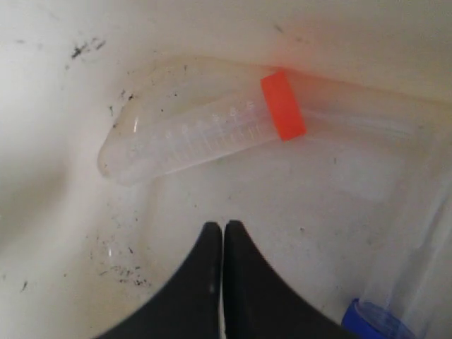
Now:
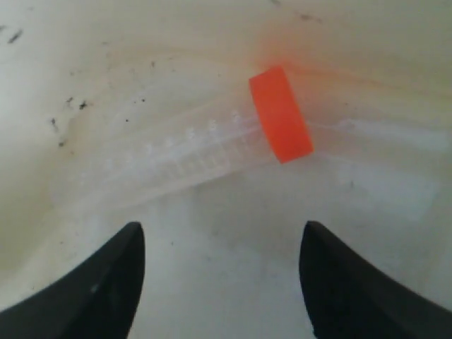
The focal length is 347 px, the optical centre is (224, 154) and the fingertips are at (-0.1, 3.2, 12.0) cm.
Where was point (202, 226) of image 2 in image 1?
[221, 191]
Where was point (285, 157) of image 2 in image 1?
[286, 137]
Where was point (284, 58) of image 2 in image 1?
[285, 65]
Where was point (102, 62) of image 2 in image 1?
[149, 65]
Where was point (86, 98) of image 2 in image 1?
[134, 92]
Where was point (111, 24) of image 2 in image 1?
[160, 37]
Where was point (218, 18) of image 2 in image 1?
[238, 35]
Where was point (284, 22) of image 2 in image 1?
[285, 40]
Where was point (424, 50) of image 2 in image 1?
[388, 63]
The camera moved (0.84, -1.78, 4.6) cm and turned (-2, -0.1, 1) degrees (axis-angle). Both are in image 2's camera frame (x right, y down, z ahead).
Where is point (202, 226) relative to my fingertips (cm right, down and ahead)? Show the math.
Same point in image 1: (221, 191)
Lens distortion: small
Corrected for the turn = (221, 191) rotated by (2, 0.1, -1) degrees = (222, 179)
Parallax in y = 179 − 226 = -47 px
Pixels from centre = 179 − 154 = 25 px
Depth = (focal length × move down − pixels from centre × move ahead) ÷ parallax = (347 × (-1.78) − 25 × 4.6) ÷ (-47) = (-617.66 − 115) ÷ (-47) = -732.66 ÷ (-47) = 15.6 cm
Right of the camera = (x − centre x) × depth ÷ focal length = (202 − 224) × 15.6 ÷ 347 = -1.0 cm
Down from the camera = (y − centre y) × depth ÷ focal length = (226 − 154) × 15.6 ÷ 347 = 3.2 cm
From the fingertips = (right, down, depth) − fingertips = (-1.0, 3.2, 15.6) − (-0.1, 3.2, 12.0) = (-0.9, 0.0, 3.6) cm
Between the fingers? no
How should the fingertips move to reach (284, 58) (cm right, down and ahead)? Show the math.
Same point in image 1: (285, 65)
Lens distortion: small
Corrected for the turn = (285, 65) rotated by (2, 0.1, -1) degrees = (285, 51)
Parallax in y = 51 − 58 = -7 px, too small to triangulate
Depth ≈ 14.1 cm
Right of the camera = (x − centre x) × depth ÷ focal length = (284 − 224) × 14.1 ÷ 347 = 2.4 cm
Down from the camera = (y − centre y) × depth ÷ focal length = (58 − 154) × 14.1 ÷ 347 = -3.9 cm
From the fingertips = (right, down, depth) − fingertips = (2.4, -3.9, 14.1) − (-0.1, 3.2, 12.0) = (2.5, -7.1, 2.1) cm
Between the fingers? no
